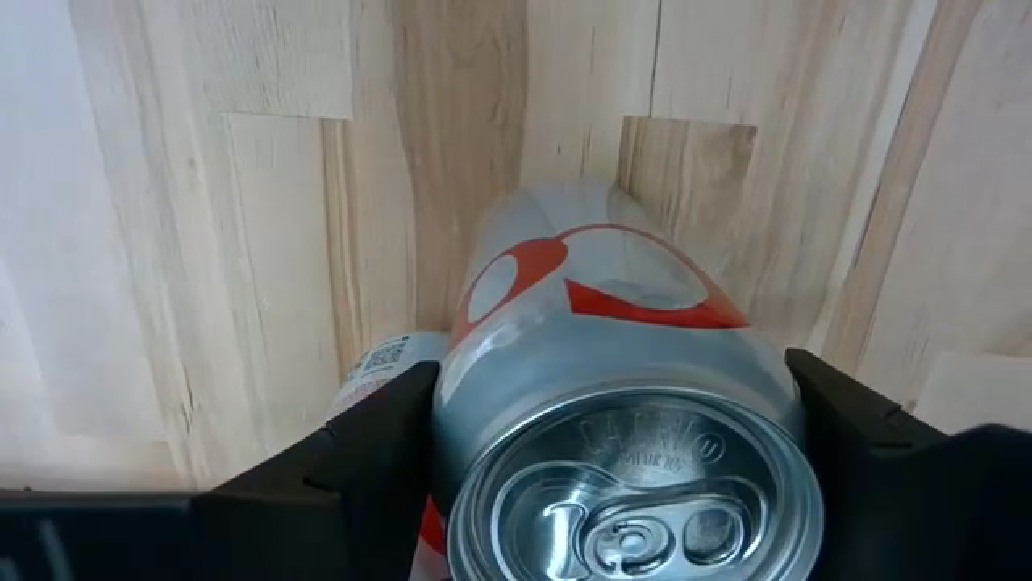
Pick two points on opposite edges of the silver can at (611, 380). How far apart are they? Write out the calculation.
Real size ≈ 5.3 cm
Opposite edges: (439, 380), (792, 380)
Size in the image = 792 - 439 = 353 px
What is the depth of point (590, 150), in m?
0.17
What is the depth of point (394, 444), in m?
0.07
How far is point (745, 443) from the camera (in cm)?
6.9
